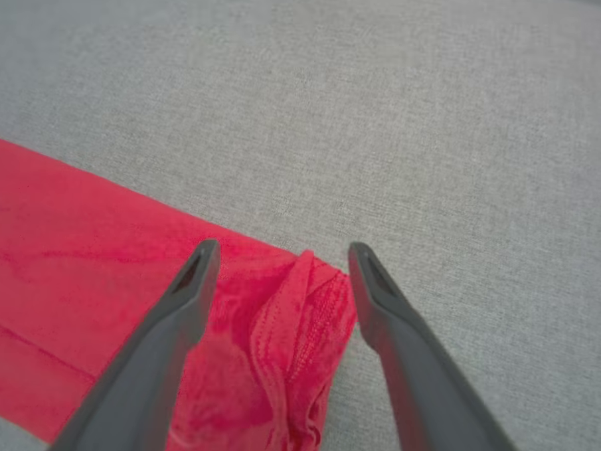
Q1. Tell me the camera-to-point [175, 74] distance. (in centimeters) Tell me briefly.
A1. The estimated depth of point [175, 74] from the camera is 22.4 cm.

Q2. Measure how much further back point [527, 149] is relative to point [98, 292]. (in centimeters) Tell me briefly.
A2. Seen from the camera, point [527, 149] lies further off than point [98, 292] by about 4.3 cm.

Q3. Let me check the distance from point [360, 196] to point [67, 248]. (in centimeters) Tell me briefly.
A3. The direct distance between point [360, 196] and point [67, 248] works out to 17.0 cm.

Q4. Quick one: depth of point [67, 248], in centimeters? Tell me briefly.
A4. The depth of point [67, 248] is 17.3 cm.

